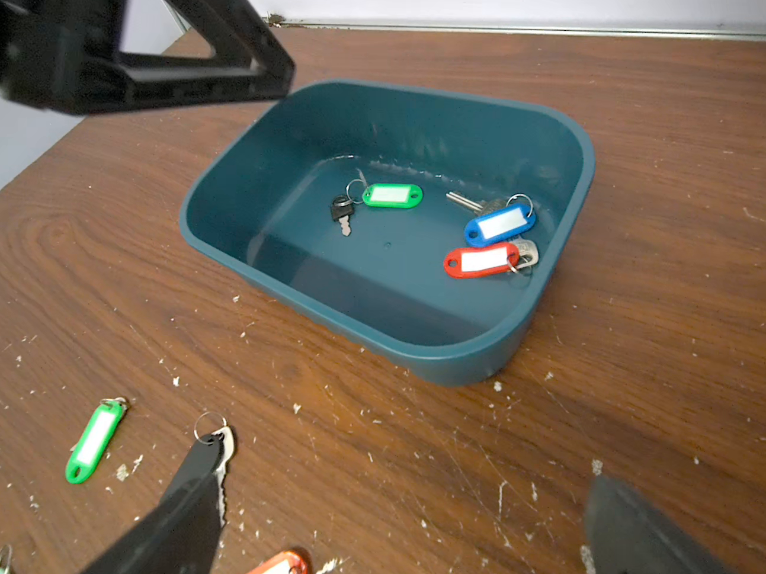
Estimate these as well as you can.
If the arm was aimed at the green key tag at pixel (109, 413) but stopped at the red-tagged key at pixel (469, 263), on which side of its target did it miss, left or right? right
Would the green key tag at pixel (109, 413) be in the half of this photo touching the neighbouring image if the neighbour went on the right? no
